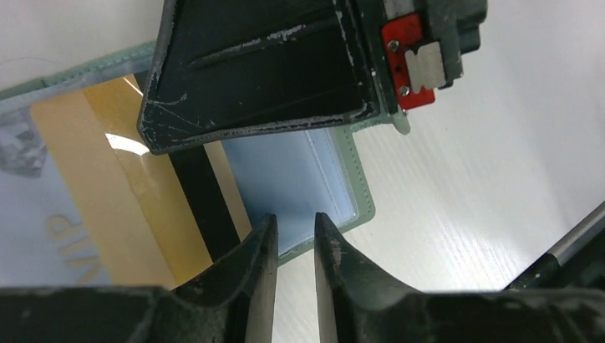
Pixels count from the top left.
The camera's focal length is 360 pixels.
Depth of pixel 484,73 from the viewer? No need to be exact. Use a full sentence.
The z-distance from the camera to pixel 484,73 is 7in.
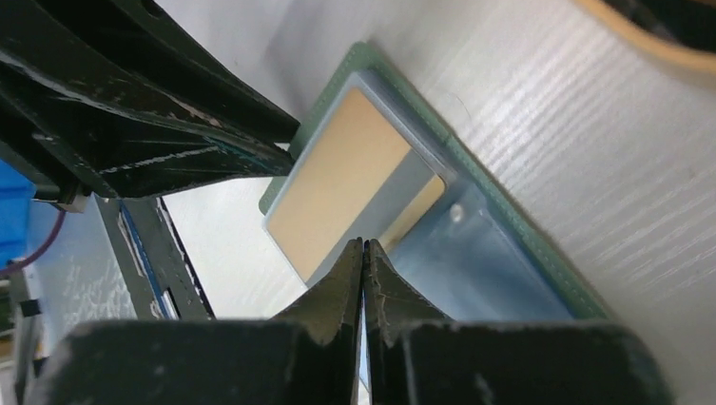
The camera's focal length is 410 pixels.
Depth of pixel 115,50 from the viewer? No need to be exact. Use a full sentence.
The z-distance from the camera to pixel 115,50 is 6in.
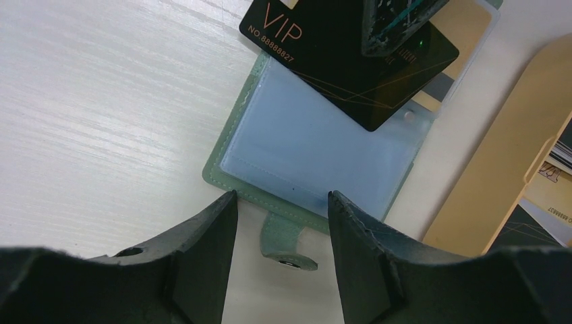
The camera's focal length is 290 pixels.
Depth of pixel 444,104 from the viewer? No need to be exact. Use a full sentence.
The z-distance from the camera to pixel 444,104 is 6in.
